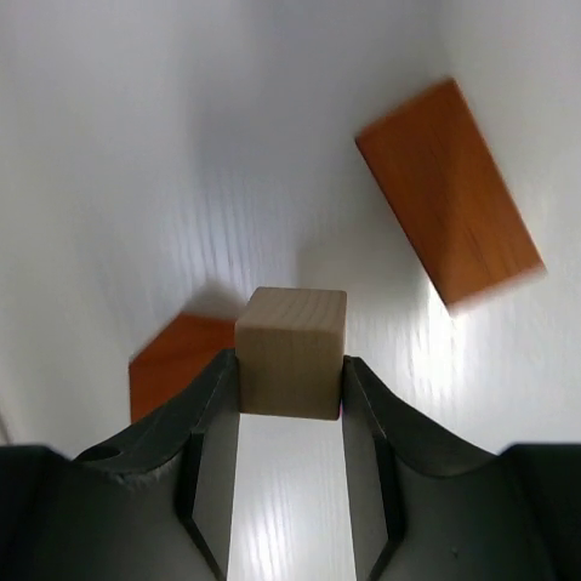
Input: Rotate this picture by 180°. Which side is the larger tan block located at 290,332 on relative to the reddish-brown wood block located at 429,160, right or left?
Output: Right.
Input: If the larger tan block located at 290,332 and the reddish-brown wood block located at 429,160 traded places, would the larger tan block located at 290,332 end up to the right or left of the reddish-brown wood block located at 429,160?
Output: Right.
